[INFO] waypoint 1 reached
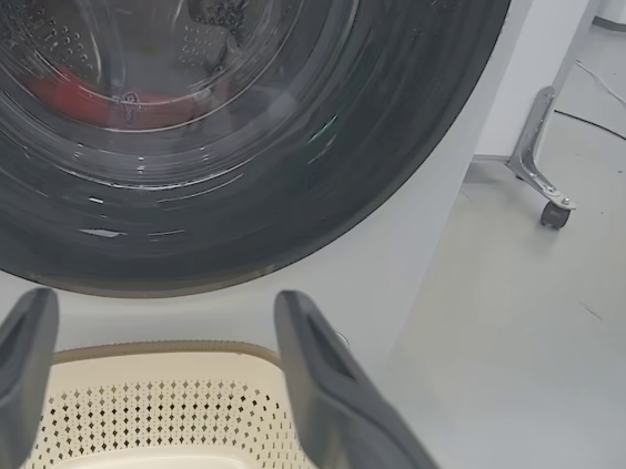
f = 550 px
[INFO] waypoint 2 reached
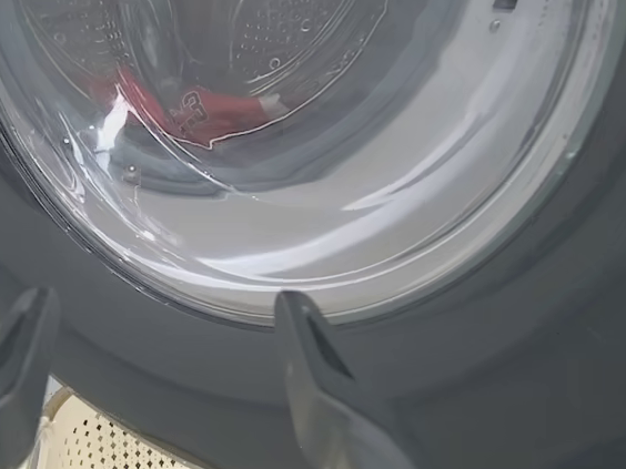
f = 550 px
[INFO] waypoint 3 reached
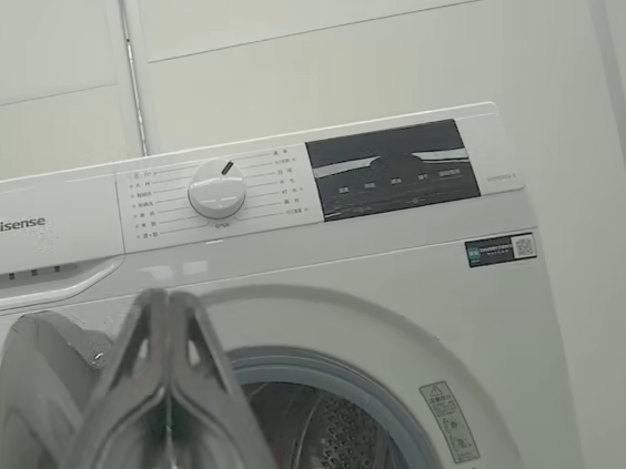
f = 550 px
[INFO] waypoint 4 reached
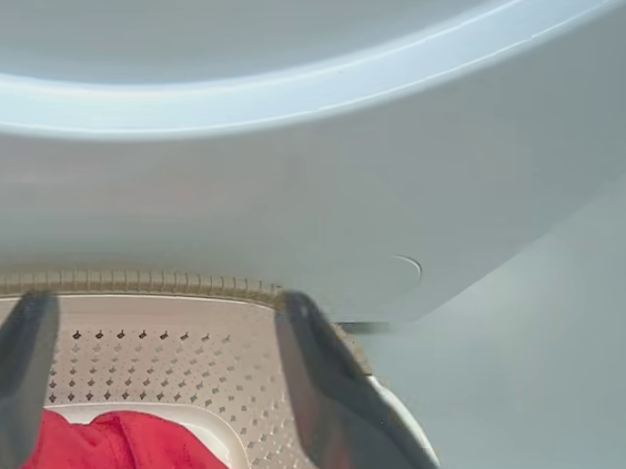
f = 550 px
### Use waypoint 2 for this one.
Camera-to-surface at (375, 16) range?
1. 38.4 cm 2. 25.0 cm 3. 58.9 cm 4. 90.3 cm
1

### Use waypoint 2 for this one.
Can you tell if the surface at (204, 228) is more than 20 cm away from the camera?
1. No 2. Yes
2

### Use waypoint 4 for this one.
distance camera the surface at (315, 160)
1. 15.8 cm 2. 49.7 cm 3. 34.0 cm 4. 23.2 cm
4

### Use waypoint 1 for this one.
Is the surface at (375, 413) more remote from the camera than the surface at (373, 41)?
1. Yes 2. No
2

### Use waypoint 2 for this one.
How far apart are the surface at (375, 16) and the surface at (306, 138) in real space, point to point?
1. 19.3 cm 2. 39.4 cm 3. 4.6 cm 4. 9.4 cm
4

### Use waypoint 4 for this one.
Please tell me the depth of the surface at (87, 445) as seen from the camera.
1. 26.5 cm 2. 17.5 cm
1

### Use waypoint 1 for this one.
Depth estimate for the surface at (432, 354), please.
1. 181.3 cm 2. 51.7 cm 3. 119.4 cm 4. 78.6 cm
4

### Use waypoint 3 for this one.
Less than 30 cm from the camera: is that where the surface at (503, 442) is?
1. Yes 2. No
2

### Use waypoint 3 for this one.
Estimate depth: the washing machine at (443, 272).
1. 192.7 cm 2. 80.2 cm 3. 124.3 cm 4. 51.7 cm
4

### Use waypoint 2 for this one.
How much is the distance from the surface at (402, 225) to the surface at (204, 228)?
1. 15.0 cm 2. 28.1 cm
1

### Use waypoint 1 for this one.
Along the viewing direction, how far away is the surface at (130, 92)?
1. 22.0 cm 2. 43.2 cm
2

